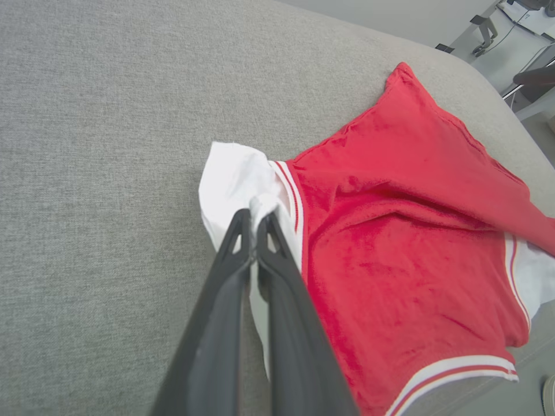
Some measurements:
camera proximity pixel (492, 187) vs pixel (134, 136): pixel (134, 136)
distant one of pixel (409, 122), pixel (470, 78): pixel (470, 78)
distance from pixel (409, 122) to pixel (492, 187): 12 cm
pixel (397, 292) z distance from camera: 23 cm
